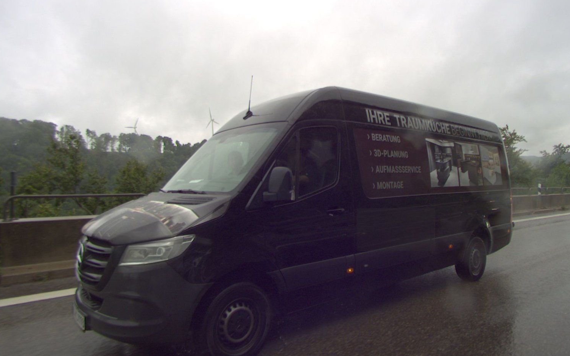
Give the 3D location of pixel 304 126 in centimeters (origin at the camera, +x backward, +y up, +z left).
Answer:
(-372, 49, -20)

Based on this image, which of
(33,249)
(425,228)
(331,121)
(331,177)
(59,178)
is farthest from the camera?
(59,178)

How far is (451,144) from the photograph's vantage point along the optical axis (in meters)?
5.35

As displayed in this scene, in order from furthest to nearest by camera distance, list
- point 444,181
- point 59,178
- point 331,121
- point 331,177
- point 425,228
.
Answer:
point 59,178, point 444,181, point 425,228, point 331,177, point 331,121

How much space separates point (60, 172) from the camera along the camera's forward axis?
13.0 metres

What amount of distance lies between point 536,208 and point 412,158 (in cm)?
1778

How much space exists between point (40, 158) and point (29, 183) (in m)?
0.85

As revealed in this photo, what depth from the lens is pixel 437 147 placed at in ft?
17.0

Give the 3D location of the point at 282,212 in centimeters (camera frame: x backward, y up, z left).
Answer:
(-332, -29, 2)

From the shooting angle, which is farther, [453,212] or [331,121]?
[453,212]

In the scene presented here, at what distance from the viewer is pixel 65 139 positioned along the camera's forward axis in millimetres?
12677

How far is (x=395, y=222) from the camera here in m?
4.38

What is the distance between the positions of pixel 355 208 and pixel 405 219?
1040 millimetres

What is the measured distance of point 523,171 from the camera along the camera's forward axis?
38405 mm

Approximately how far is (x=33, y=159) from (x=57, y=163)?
1431mm

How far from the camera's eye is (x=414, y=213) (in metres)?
4.70

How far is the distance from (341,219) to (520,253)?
19.0 ft

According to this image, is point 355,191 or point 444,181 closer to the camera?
point 355,191

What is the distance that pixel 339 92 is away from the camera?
13.4ft

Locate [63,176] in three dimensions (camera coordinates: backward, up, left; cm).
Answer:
(-1307, 4, 742)

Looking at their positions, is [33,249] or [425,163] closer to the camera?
[425,163]

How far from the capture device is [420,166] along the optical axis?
4.87 meters

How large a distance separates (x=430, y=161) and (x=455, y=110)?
977 millimetres
